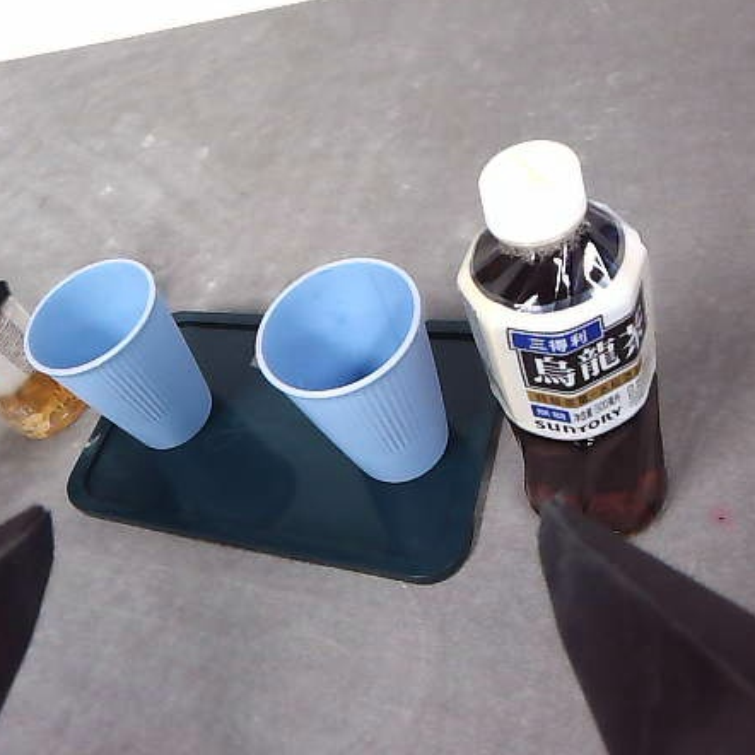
If the bottle near [552, 280] slid straight toward the gripper, which way would it move across this image, left or right?
Answer: left
If I poke the left side of the blue cup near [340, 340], as seen in the image, does it move closer to the bottle near [552, 280]?
Answer: yes
